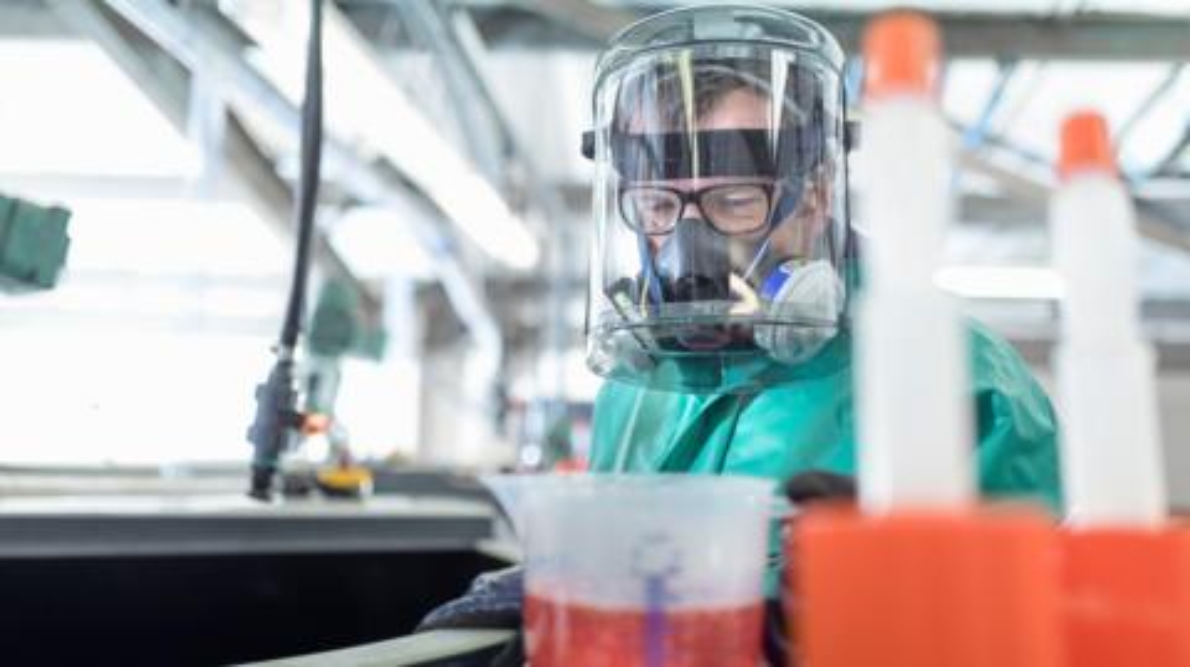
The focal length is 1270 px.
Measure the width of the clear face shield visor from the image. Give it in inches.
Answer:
Roughly 8.4 inches.
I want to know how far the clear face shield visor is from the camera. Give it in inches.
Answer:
Roughly 41.6 inches.
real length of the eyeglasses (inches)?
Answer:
Roughly 5.0 inches.
